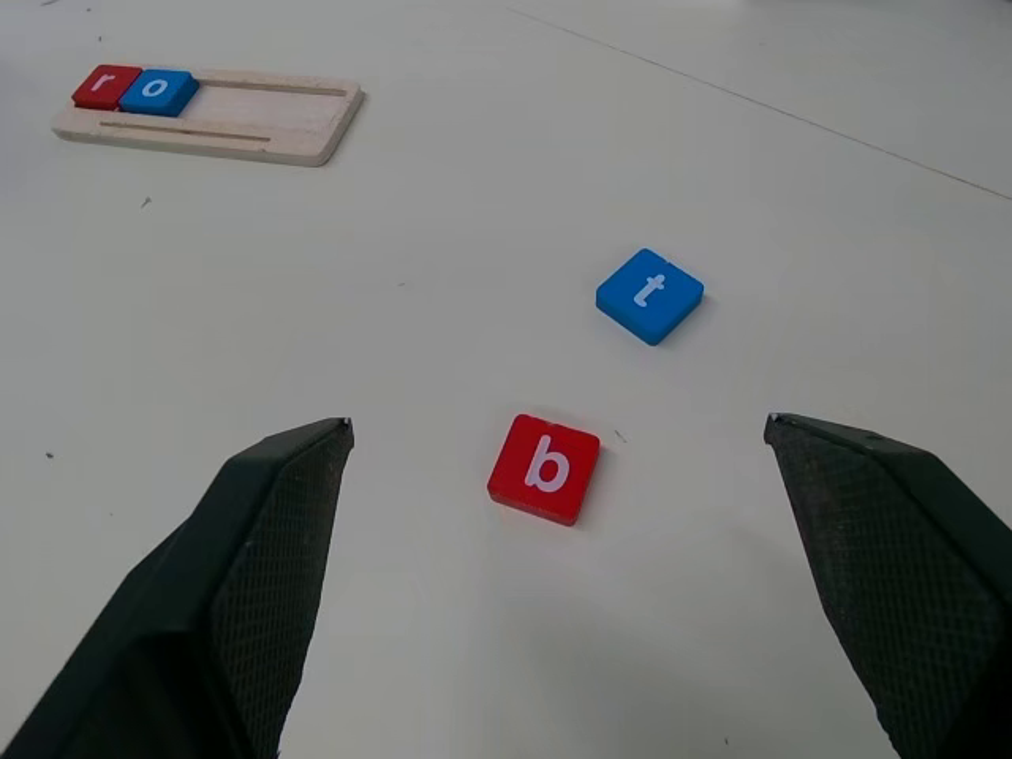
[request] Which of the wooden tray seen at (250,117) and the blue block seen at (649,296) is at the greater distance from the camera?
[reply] wooden tray
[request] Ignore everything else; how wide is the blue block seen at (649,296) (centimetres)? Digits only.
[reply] 3.1
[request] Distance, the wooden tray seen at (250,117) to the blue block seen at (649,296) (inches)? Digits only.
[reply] 9.6
